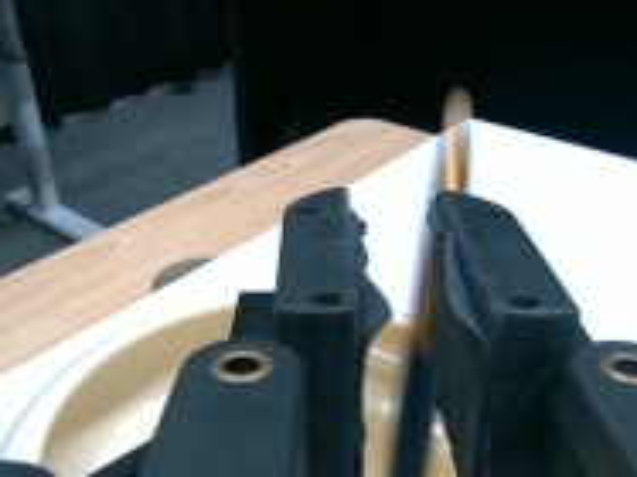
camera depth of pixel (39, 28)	87 in
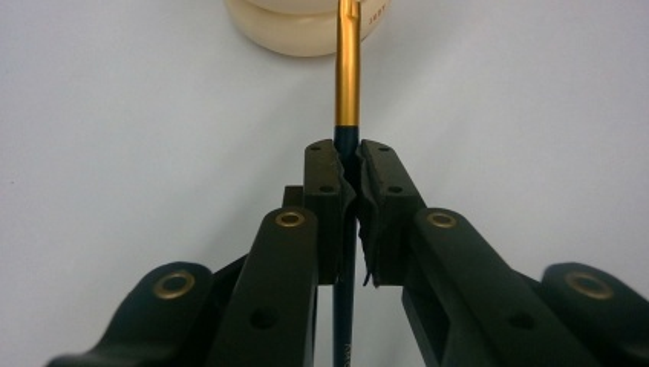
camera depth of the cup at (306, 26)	7 in
